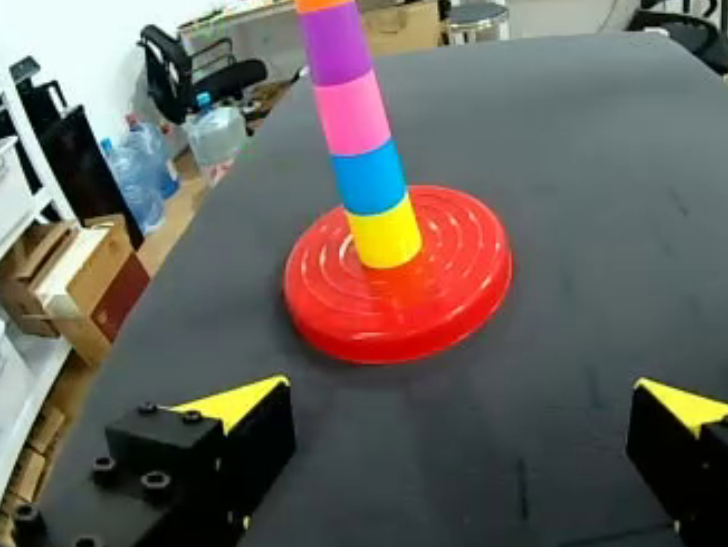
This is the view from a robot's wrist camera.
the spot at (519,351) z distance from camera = 28 cm
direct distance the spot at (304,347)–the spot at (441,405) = 11 cm
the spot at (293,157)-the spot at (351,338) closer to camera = The spot at (351,338)
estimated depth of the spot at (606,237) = 33 cm
